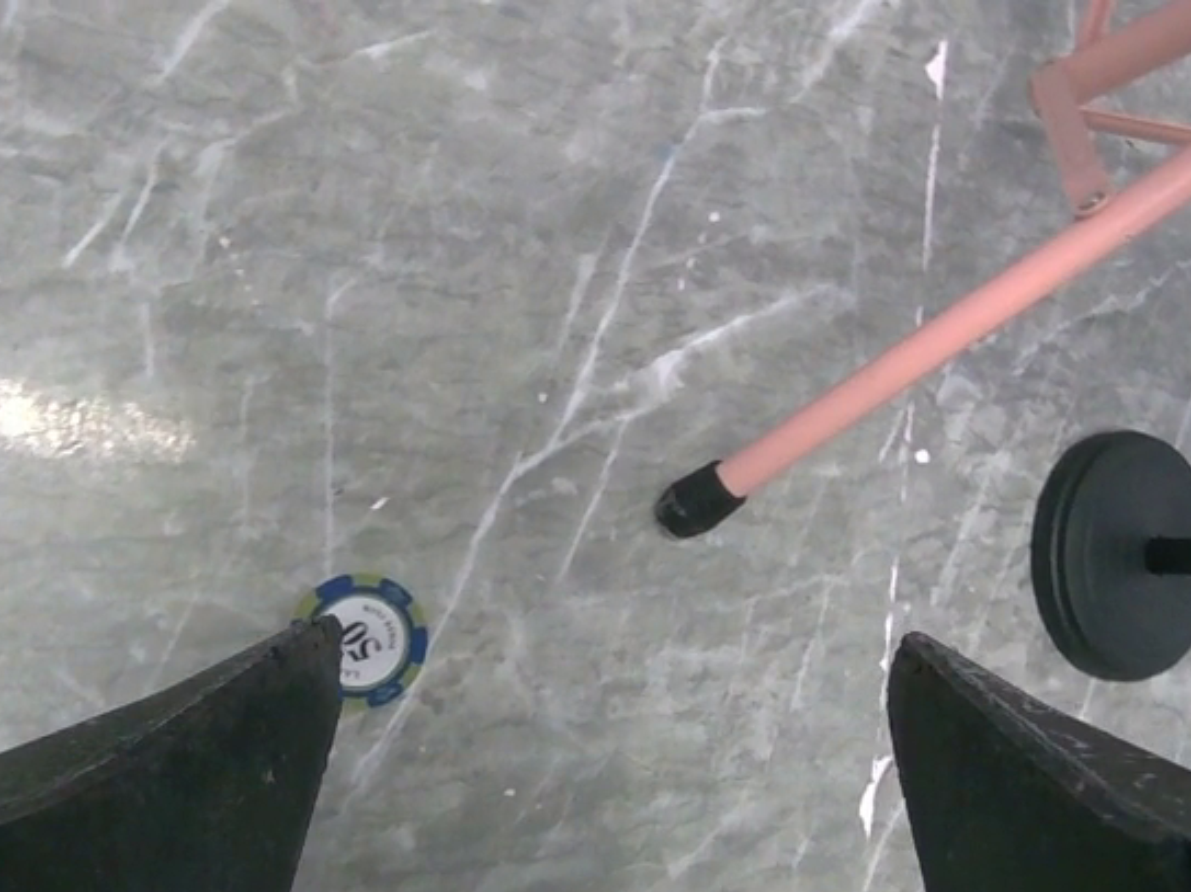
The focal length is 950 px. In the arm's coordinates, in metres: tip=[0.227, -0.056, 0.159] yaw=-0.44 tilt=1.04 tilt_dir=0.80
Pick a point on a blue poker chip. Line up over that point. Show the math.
Blue poker chip: pixel (365, 601)
Going straight down, the gripper lands at: (384, 618)
Error right in the picture: about -0.006 m
Error up in the picture: about 0.005 m
Picture right, in the arm's axes = (cos(yaw), sin(yaw)) = (cos(-0.44), sin(-0.44)) = (0.905, -0.426)
Picture up, in the arm's axes = (-sin(yaw), cos(yaw)) = (0.426, 0.905)
Move = error right * picture right + error up * picture up = -0.006 * (0.905, -0.426) + 0.005 * (0.426, 0.905) = (-0.003, 0.007) m
Target = tip + move = (0.227, -0.056) + (-0.003, 0.007) = (0.224, -0.049) m
Distance to move = sqrt((-0.003)^2 + 0.007^2) = 0.008 m
Lined up to begin with (within 0.02 m)? 0.008 < 0.02, so yes
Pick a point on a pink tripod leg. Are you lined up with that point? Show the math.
Pink tripod leg: pixel (889, 373)
Going straight down, the gripper lands at: (384, 618)
Error right in the picture: about 0.126 m
Error up in the picture: about 0.074 m
Picture right, in the arm's axes = (cos(yaw), sin(yaw)) = (cos(-0.44), sin(-0.44)) = (0.905, -0.426)
Picture up, in the arm's axes = (-sin(yaw), cos(yaw)) = (0.426, 0.905)
Move = error right * picture right + error up * picture up = 0.126 * (0.905, -0.426) + 0.074 * (0.426, 0.905) = (0.146, 0.013) m
Target = tip + move = (0.227, -0.056) + (0.146, 0.013) = (0.373, -0.043) m
Distance to move = sqrt(0.146^2 + 0.013^2) = 0.147 m
Lined up (within 0.02 m)? 0.147 >= 0.02, so no
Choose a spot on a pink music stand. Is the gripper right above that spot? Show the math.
Pink music stand: pixel (1115, 55)
Going straight down, the gripper lands at: (384, 618)
Error right in the picture: about 0.229 m
Error up in the picture: about 0.201 m
Picture right, in the arm's axes = (cos(yaw), sin(yaw)) = (cos(-0.44), sin(-0.44)) = (0.905, -0.426)
Picture up, in the arm's axes = (-sin(yaw), cos(yaw)) = (0.426, 0.905)
Move = error right * picture right + error up * picture up = 0.229 * (0.905, -0.426) + 0.201 * (0.426, 0.905) = (0.293, 0.084) m
Target = tip + move = (0.227, -0.056) + (0.293, 0.084) = (0.520, 0.028) m
Distance to move = sqrt(0.293^2 + 0.084^2) = 0.305 m
Lined up (within 0.02 m)? 0.305 >= 0.02, so no
